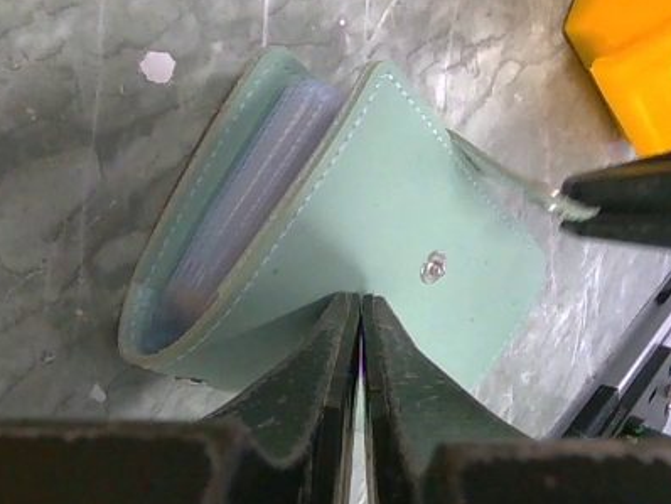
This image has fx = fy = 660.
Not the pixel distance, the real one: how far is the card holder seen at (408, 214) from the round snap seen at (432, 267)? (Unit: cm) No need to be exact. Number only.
2
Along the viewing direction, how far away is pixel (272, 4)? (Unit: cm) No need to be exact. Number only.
15
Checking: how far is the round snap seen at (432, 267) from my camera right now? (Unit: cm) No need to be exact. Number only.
16
